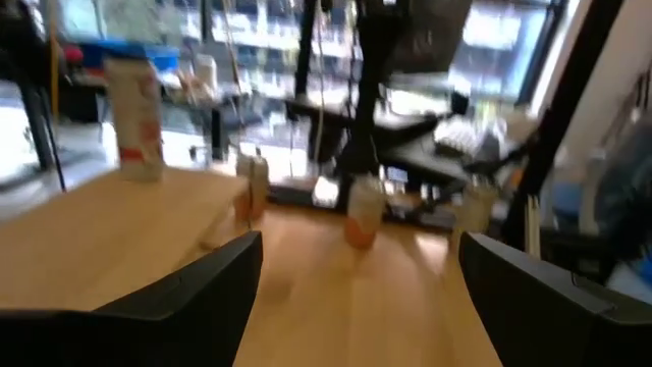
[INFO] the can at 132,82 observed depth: 39.2 cm
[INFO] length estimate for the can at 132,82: 15.4 cm
